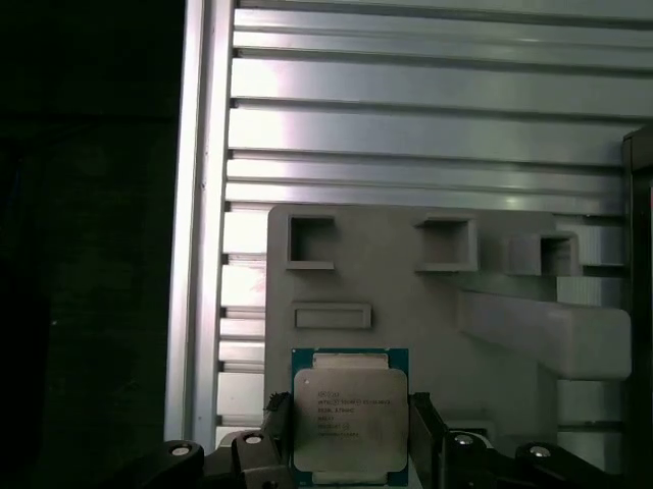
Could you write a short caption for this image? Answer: A robot gripper holds a computer processor in front of a grey plastic fixture on a ridged metal surface.
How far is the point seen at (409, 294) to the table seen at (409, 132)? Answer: 12.4cm.
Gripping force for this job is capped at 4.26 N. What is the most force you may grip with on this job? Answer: 4.26 N
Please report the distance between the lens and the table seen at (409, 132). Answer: 31.0cm.
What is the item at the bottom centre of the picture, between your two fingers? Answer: It is a computer processor chip with a silver metal lid.
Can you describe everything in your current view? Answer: My gripper fingers are at the bottom, on either side of a computer processor with a silver metal lid and a blue-green edge. Beyond it is a grey plastic fixture with raised square pockets and a long rounded block, resting on a ridged metal surface. The left side of the view is very dark.
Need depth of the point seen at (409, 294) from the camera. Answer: 29.8cm.
